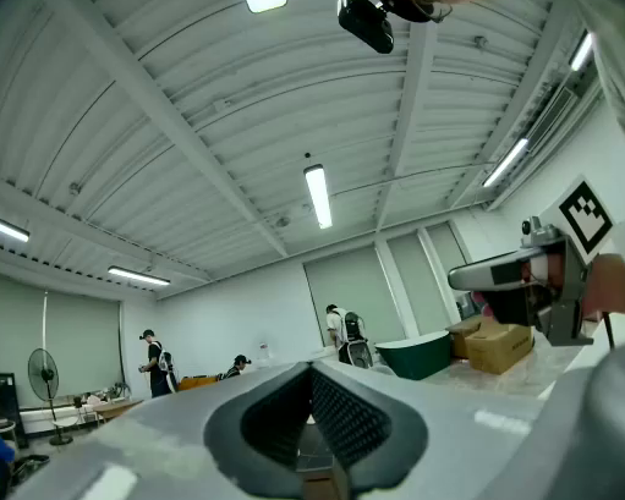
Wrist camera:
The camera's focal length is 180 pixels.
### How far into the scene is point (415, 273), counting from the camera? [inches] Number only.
130.5

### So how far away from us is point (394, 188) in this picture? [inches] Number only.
94.3

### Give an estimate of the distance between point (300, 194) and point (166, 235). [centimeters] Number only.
194.1

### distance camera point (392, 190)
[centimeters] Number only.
240.2

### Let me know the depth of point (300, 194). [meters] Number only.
2.305

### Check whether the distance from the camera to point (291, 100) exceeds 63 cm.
yep

